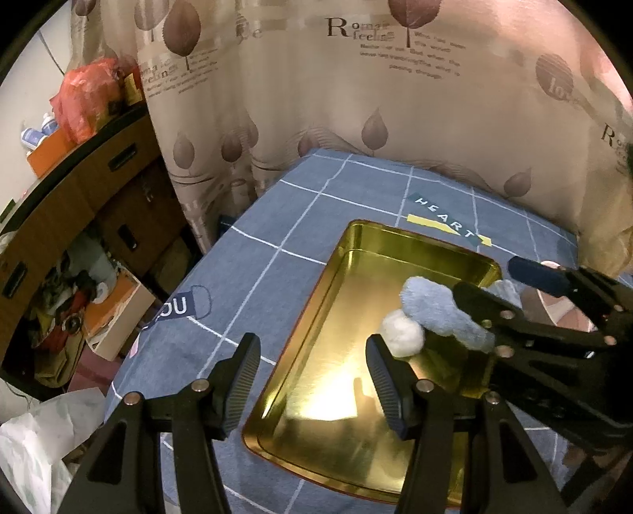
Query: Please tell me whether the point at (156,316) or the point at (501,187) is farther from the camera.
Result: the point at (501,187)
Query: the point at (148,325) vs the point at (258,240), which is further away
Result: the point at (258,240)
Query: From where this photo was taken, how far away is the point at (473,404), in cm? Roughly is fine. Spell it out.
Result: six centimetres
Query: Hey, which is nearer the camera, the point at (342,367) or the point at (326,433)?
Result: the point at (326,433)
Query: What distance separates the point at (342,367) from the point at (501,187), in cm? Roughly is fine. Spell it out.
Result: forty-three centimetres
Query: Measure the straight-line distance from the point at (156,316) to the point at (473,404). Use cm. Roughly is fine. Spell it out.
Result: twenty-eight centimetres
